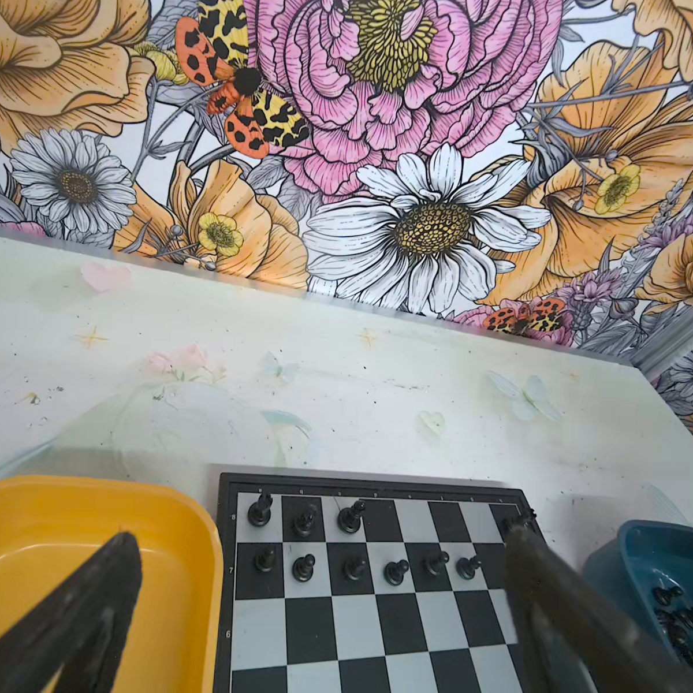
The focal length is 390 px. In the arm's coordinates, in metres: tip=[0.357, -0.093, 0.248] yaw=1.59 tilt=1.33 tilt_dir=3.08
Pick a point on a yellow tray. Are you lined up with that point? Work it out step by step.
Yellow tray: pixel (24, 540)
Where the gripper would land, going straight down: below the picture
Gap right in the picture ≈ -0.134 m
Gap up in the picture ≈ 0.075 m
Picture right, in the arm's axes = (cos(yaw), sin(yaw)) = (cos(1.59), sin(1.59)) = (-0.019, 1.000)
Picture up, in the arm's axes = (-sin(yaw), cos(yaw)) = (-1.000, -0.019)
Move = gap right × picture right + gap up × picture up = -0.134 × (-0.019, 1.000) + 0.075 × (-1.000, -0.019) = (-0.072, -0.135) m
Target = tip + move = (0.357, -0.093) + (-0.072, -0.135) = (0.285, -0.228) m
Distance to move = √((-0.072)² + (-0.135)²) = 0.153 m
Lined up (within 0.02 m)? 0.153 ≥ 0.02, so no
